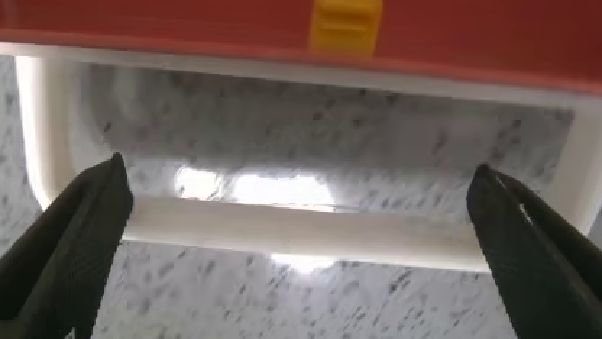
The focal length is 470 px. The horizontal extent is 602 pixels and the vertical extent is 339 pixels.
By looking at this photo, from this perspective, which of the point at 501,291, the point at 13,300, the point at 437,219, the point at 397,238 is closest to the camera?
the point at 13,300

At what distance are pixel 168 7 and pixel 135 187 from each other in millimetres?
61

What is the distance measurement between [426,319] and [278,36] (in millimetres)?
121

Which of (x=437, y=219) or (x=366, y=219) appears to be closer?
(x=366, y=219)

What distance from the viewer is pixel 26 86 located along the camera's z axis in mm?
133

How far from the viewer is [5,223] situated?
162 mm

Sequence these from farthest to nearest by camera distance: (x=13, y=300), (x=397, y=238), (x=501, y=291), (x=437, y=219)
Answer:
(x=437, y=219)
(x=397, y=238)
(x=501, y=291)
(x=13, y=300)

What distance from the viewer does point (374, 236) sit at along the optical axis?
0.490 ft

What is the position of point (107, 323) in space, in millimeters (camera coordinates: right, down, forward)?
(-77, 61, 178)

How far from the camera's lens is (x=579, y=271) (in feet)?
0.304

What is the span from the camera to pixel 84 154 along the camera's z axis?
15.6cm

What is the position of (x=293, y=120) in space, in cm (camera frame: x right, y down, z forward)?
(-0.3, -1.6, 15.8)

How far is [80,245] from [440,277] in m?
0.135

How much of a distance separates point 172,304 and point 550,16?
16.2 cm

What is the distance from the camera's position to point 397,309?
184mm

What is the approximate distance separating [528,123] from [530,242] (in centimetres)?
7.6

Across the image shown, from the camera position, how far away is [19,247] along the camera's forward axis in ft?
0.278

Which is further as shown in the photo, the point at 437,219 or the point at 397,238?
the point at 437,219

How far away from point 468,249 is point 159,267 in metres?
0.108

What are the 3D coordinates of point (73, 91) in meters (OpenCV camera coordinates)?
(-0.074, -0.025, 0.149)

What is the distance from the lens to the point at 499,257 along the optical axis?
0.114 m

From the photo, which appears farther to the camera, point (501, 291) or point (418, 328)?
point (418, 328)

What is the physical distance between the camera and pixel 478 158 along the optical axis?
166mm
